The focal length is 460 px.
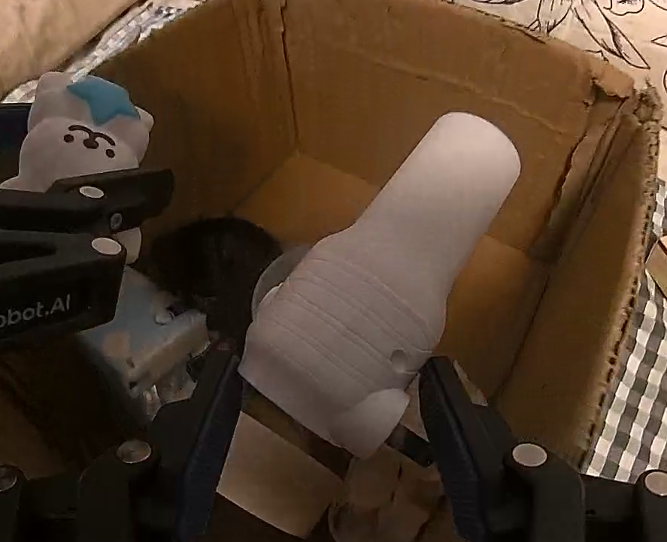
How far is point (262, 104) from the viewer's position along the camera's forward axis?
282 millimetres

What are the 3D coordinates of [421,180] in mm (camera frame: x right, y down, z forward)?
(24, -25, 124)

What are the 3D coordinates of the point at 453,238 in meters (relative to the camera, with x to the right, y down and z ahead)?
(0.031, -0.008, 0.117)

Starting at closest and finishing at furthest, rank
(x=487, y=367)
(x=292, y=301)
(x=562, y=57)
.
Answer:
(x=292, y=301) → (x=562, y=57) → (x=487, y=367)

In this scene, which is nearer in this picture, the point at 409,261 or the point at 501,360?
the point at 409,261

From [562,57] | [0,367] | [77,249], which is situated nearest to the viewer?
[77,249]

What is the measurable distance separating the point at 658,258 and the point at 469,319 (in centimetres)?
14.9

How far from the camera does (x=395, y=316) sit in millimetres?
105

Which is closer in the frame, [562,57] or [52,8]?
[562,57]

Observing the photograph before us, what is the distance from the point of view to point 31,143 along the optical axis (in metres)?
0.125

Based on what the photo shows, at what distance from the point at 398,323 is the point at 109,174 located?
0.300 feet

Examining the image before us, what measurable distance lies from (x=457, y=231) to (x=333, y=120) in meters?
0.198

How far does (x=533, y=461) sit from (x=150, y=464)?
68mm

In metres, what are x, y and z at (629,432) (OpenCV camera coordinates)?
(0.176, 0.099, 0.224)

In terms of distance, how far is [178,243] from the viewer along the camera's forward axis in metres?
0.234

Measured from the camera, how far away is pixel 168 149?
240mm

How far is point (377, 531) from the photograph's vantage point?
184 mm

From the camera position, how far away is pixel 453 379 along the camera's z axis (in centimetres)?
10.4

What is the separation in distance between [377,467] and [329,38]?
0.739 feet

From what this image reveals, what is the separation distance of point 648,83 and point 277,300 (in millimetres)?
398

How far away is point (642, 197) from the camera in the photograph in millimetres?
126

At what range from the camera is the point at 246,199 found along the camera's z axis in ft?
1.041

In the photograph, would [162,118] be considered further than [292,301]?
Yes
